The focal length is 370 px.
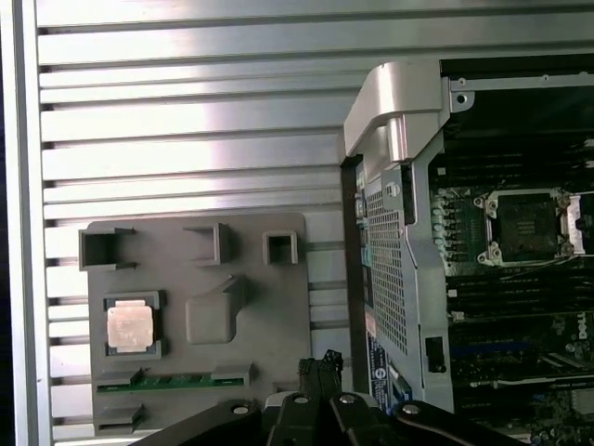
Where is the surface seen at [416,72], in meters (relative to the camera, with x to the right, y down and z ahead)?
(0.069, -0.088, 0.208)

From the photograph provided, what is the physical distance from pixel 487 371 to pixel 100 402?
1.179ft

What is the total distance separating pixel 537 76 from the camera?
0.21 metres

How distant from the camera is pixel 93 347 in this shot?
14.21 inches

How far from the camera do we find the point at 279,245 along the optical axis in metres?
0.36

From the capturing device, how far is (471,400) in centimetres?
35.4

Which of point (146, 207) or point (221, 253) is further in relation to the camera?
point (146, 207)

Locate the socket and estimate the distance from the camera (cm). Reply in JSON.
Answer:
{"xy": [525, 229], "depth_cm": 35.7}

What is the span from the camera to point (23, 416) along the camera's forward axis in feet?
1.19

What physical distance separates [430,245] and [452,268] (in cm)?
16.3

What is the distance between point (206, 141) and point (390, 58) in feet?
0.69

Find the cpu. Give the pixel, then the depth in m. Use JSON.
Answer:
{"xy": [129, 328], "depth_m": 0.347}

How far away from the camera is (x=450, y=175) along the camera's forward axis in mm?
357

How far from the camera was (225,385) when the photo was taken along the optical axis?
340 millimetres

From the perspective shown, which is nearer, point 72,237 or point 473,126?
point 473,126

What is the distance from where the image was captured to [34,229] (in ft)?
1.21

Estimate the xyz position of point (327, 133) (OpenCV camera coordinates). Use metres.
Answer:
(0.032, -0.097, 0.378)

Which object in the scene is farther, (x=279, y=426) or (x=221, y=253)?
(x=221, y=253)

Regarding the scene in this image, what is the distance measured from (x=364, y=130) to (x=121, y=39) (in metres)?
0.29

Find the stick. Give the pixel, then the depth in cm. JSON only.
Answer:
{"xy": [176, 381], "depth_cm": 34.6}
